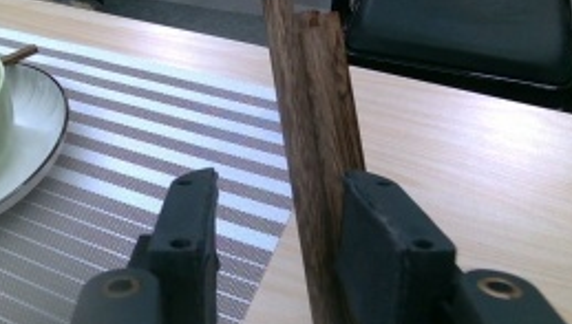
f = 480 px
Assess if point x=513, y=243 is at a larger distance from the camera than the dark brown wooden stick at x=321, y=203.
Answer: Yes
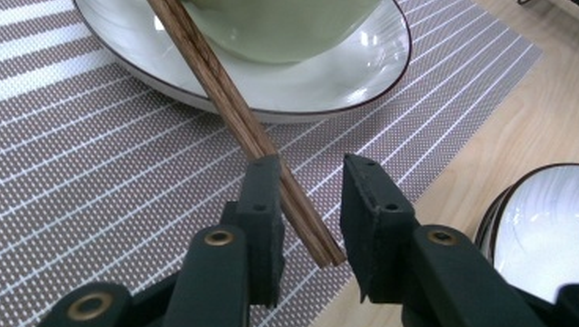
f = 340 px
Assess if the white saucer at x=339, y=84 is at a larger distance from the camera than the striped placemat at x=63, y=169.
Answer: Yes
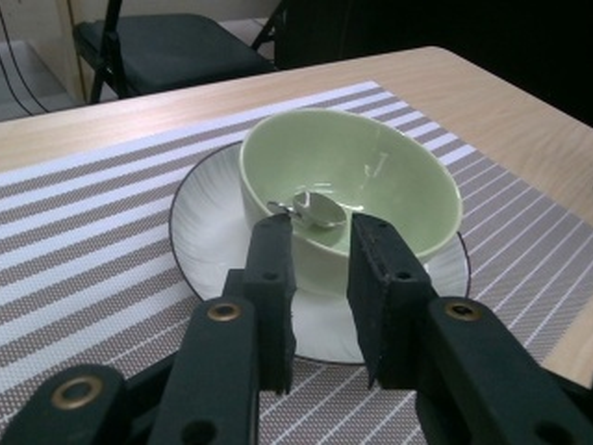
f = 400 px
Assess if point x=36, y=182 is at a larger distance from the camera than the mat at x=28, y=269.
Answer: Yes
